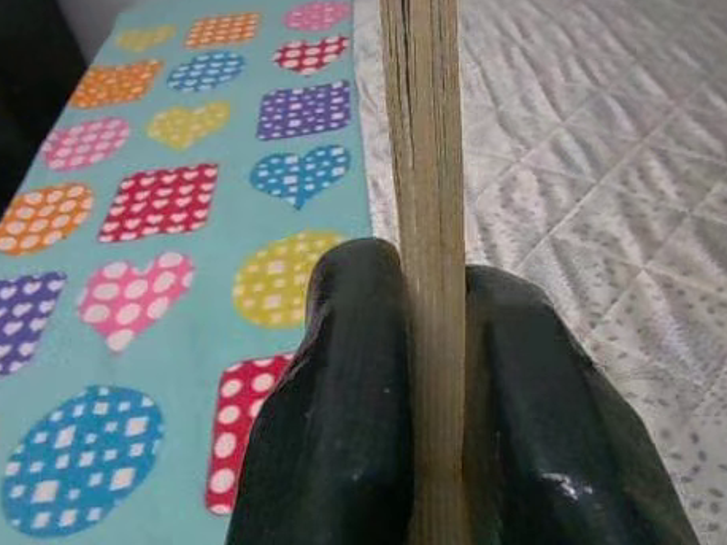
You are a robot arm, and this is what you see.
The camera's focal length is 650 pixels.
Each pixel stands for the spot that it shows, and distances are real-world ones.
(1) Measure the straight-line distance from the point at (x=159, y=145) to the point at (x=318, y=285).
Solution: About 88.4 cm.
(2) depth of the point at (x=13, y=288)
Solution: About 73.2 cm.
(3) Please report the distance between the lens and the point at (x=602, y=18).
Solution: About 99.1 cm.
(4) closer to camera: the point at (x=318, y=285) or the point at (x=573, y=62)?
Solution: The point at (x=318, y=285).
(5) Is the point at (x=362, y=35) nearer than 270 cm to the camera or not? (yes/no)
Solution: Yes.
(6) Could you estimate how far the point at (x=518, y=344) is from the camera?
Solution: About 7.1 cm.
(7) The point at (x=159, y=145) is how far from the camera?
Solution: About 90.7 cm.
